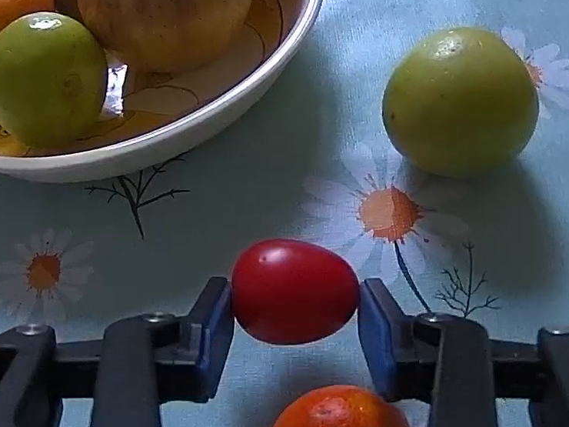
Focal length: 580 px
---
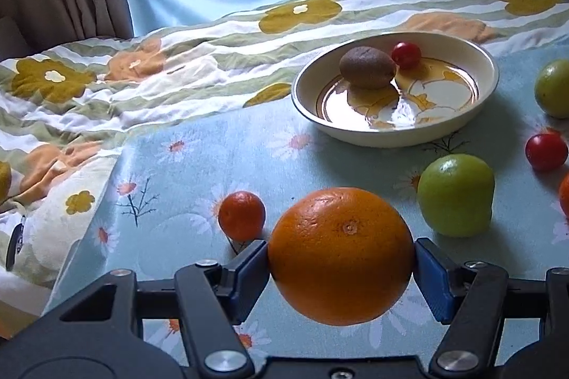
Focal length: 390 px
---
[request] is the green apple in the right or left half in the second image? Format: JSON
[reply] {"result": "right"}
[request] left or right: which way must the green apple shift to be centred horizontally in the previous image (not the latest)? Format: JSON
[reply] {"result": "left"}
